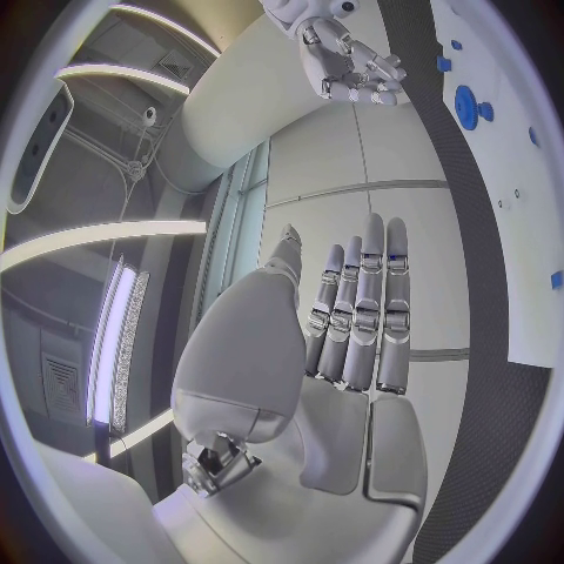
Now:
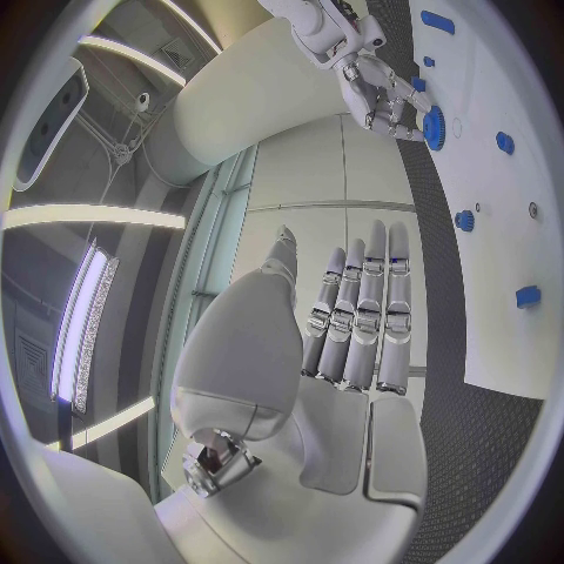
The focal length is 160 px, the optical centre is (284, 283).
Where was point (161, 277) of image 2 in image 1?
[186, 284]
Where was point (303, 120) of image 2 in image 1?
[314, 107]
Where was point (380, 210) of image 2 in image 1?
[406, 190]
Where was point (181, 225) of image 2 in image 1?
[202, 229]
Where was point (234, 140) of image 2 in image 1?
[246, 138]
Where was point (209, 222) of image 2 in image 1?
[229, 224]
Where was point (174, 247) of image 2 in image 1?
[197, 252]
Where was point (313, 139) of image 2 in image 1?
[325, 125]
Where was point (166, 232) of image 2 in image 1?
[187, 239]
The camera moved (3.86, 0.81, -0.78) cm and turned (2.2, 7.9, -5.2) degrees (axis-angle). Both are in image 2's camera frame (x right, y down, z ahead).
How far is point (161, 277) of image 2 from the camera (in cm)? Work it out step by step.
In image 1: (186, 284)
Lens distortion: too large to triangulate
Estimated depth ≈ 145.4 cm
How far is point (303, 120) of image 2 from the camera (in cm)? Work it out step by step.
In image 1: (314, 107)
Lens distortion: too large to triangulate
Estimated depth ≈ 101.8 cm
